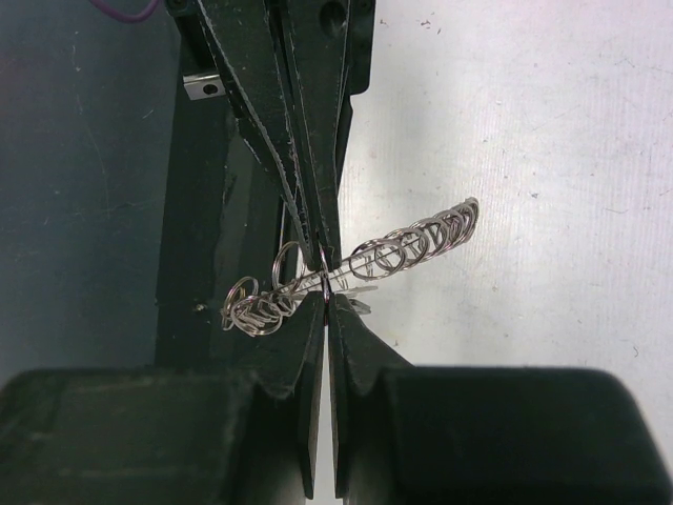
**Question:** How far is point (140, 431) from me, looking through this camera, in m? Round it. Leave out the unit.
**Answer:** 0.03

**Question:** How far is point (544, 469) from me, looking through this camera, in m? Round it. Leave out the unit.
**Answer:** 0.03

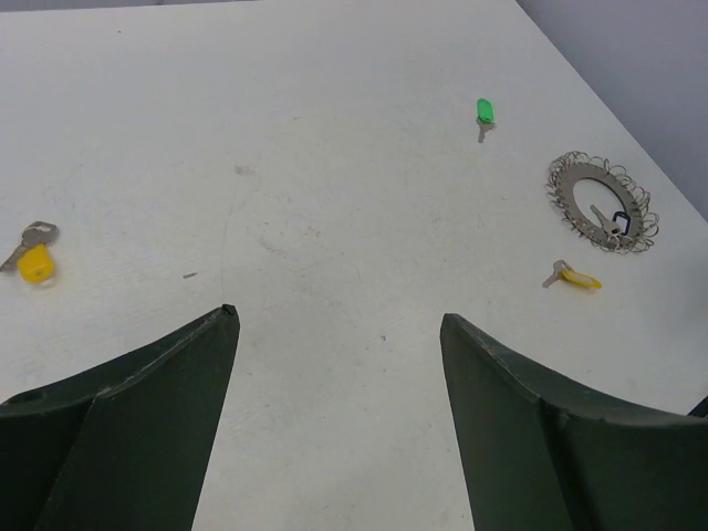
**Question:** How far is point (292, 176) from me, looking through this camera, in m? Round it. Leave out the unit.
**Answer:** 0.46

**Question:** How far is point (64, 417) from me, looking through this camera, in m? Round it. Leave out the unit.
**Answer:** 0.06

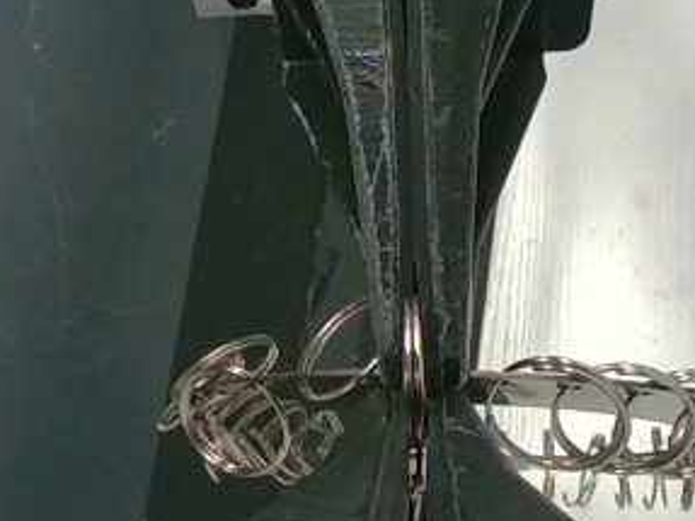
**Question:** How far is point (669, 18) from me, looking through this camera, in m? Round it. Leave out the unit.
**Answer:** 0.44

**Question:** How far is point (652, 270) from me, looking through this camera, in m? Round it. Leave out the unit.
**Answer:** 0.41

